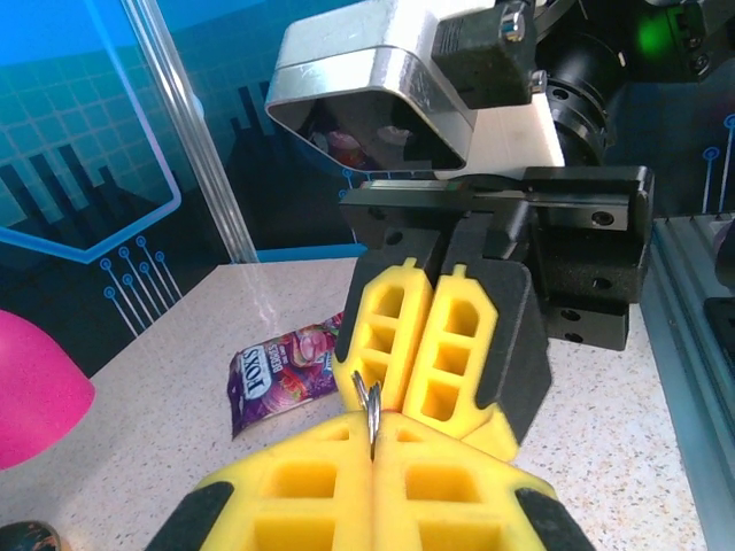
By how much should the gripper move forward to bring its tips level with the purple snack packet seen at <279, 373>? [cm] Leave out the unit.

31.8

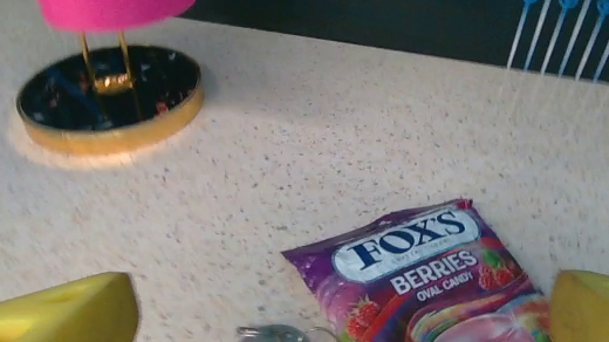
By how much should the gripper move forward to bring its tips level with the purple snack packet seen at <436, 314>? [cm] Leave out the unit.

10.1

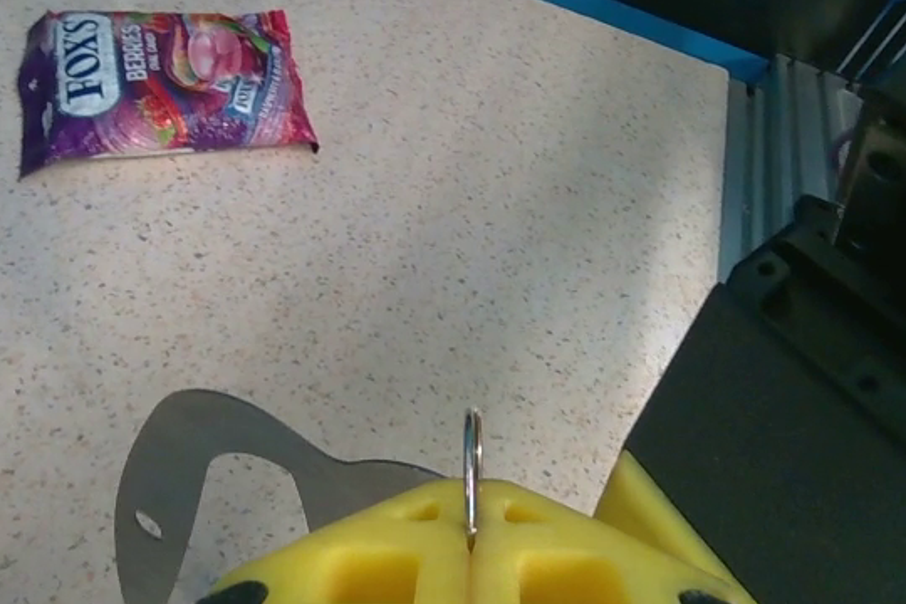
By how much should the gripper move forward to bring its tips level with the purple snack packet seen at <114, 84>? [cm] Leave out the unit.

30.8

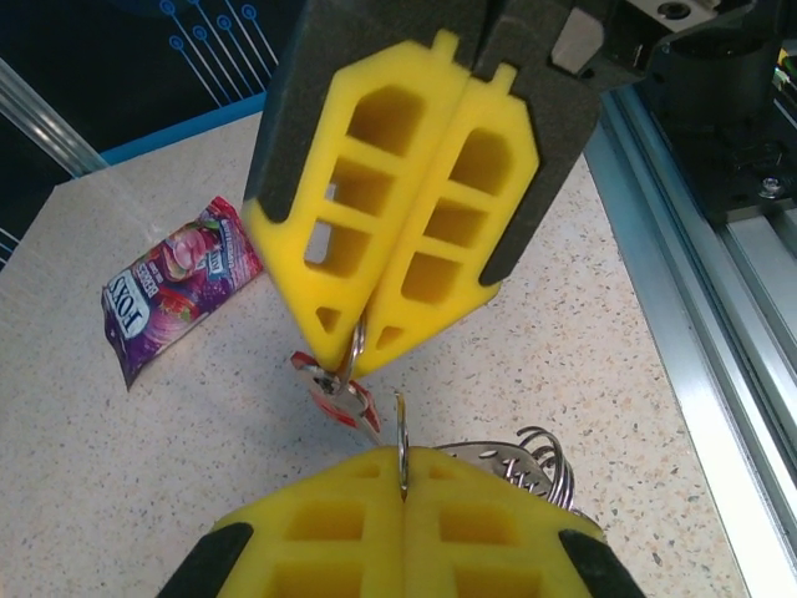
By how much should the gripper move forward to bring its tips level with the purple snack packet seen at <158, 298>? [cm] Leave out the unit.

29.7

